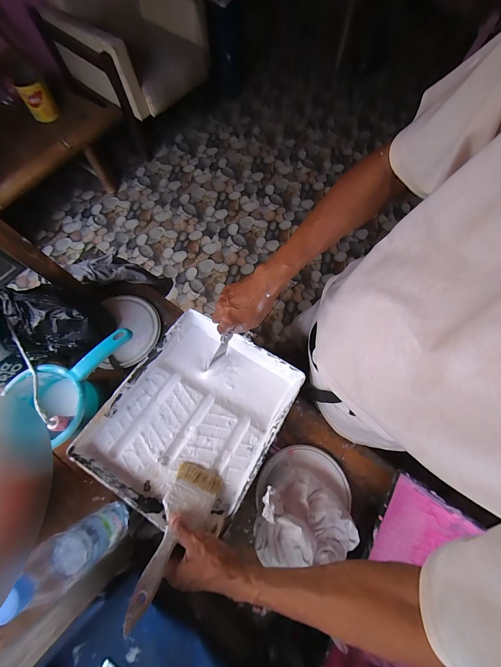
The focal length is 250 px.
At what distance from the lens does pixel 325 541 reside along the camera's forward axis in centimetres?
42.4

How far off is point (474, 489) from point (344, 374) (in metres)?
0.164

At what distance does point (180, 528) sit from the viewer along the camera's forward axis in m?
0.354

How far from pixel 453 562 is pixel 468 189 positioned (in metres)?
0.320

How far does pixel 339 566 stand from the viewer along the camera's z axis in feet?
0.989

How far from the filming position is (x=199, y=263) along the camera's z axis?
1548 mm

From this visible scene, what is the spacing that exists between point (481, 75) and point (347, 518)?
23.04 inches

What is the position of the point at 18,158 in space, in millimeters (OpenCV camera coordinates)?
(-1290, -975, 1402)

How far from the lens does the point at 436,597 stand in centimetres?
22.1

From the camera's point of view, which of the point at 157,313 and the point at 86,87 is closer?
the point at 157,313

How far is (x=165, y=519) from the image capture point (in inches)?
15.85

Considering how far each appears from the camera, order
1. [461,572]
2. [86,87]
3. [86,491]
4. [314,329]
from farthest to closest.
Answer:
[86,87], [86,491], [314,329], [461,572]

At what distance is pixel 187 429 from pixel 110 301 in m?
0.365

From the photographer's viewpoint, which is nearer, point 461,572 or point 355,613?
point 461,572

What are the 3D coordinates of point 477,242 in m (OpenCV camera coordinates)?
(0.191, -0.077, 0.211)

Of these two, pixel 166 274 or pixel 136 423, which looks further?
pixel 166 274

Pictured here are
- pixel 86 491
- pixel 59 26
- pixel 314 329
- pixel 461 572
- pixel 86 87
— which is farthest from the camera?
pixel 86 87

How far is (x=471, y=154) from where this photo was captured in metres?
0.235

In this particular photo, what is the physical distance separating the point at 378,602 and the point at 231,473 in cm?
25.7

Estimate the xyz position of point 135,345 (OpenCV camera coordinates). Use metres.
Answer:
(-0.268, 0.028, 0.587)

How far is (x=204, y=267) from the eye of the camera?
5.053ft

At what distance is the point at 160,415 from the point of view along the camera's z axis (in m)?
0.493

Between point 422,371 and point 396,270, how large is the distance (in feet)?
0.382
